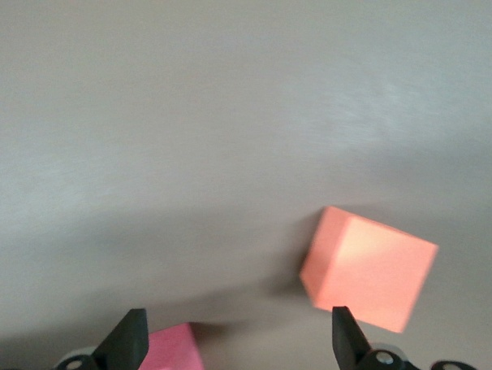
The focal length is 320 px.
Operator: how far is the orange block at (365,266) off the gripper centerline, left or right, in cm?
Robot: Right 7.7 cm.
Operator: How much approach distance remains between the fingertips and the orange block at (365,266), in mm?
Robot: 35 mm.
